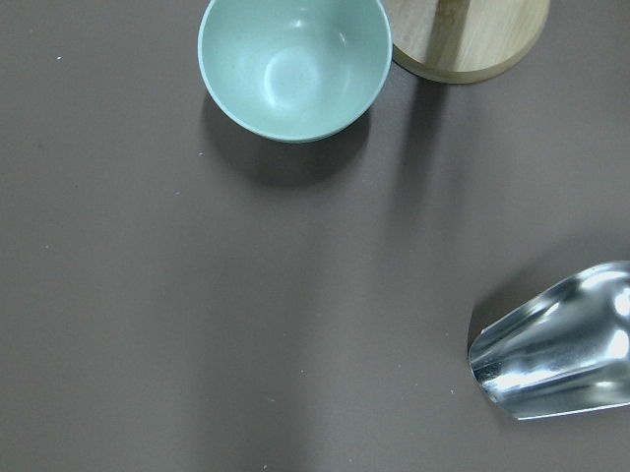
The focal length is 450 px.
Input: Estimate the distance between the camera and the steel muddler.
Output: Not in frame.
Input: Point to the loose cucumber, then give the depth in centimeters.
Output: Can't see any loose cucumber.
